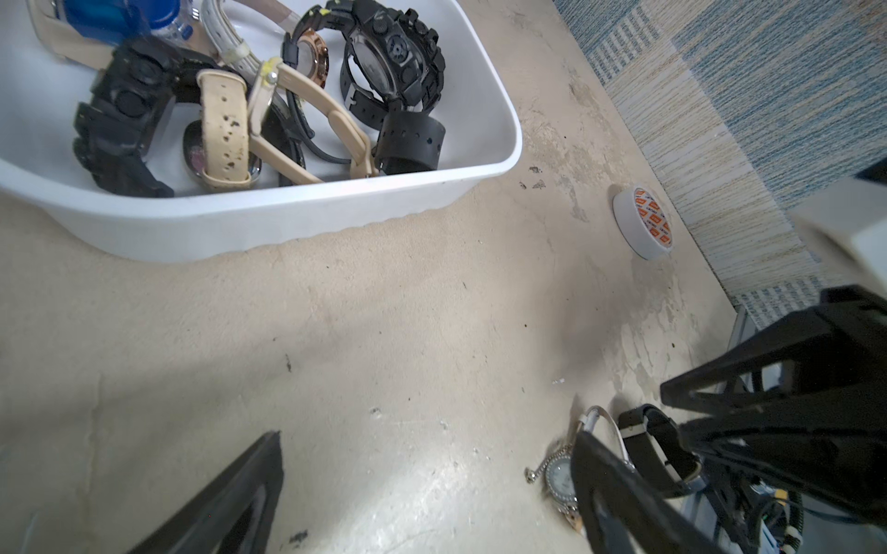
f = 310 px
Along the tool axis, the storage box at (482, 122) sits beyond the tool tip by 18.0 cm.
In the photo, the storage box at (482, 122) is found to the right of the gripper.
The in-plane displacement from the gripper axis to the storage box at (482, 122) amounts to 3.8 cm to the right and 7.6 cm up.
